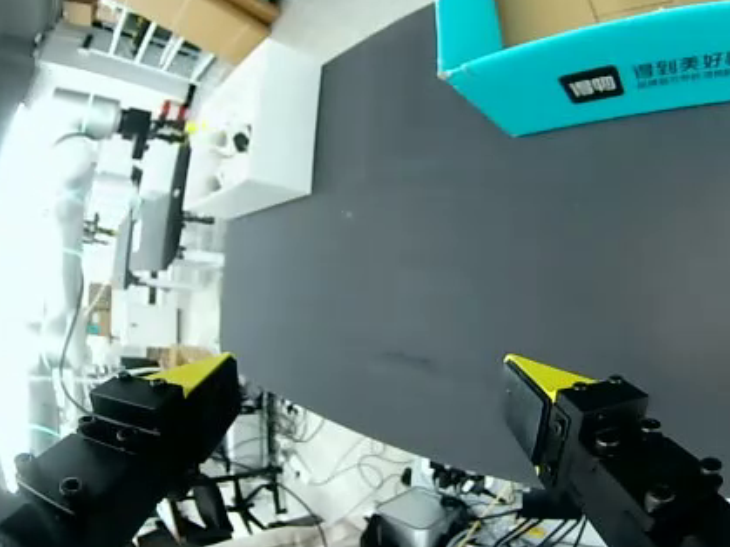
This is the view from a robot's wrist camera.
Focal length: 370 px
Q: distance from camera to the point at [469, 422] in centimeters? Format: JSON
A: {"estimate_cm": 41.6}
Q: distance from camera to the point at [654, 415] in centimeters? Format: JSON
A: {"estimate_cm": 26.2}
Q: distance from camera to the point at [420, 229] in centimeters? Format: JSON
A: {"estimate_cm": 49.2}
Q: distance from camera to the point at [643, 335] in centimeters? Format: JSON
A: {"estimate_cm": 28.1}
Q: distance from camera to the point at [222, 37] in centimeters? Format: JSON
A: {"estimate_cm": 285.0}
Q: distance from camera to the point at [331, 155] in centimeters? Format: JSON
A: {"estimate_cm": 64.9}
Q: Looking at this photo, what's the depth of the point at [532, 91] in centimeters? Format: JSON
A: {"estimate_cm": 28.8}
